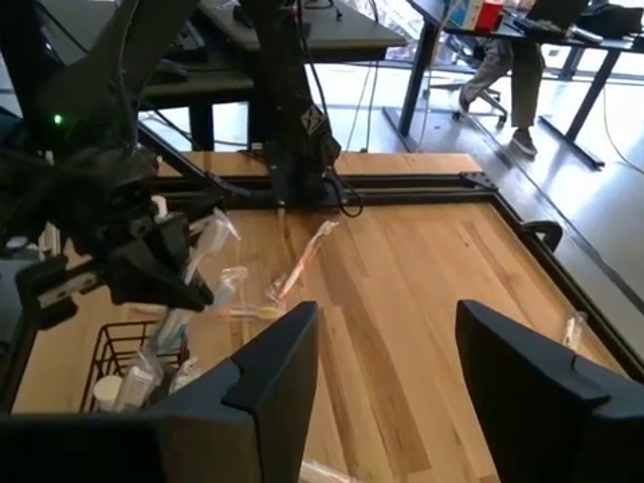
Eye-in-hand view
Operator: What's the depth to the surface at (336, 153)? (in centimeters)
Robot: 70.3 cm
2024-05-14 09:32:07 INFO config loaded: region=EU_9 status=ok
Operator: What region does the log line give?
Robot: The log line gives the region as EU_9.
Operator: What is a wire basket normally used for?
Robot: Holding small items
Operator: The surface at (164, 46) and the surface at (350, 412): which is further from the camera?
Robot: the surface at (350, 412)
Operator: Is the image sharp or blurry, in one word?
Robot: Blurry
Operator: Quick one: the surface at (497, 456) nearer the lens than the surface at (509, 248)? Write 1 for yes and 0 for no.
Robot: 1
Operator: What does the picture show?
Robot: A black robot arm works over a wooden tabletop with plastic-wrapped items and a black wire basket, with desks and a person's legs in the background.
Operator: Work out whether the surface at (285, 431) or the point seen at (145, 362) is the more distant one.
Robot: the point seen at (145, 362)
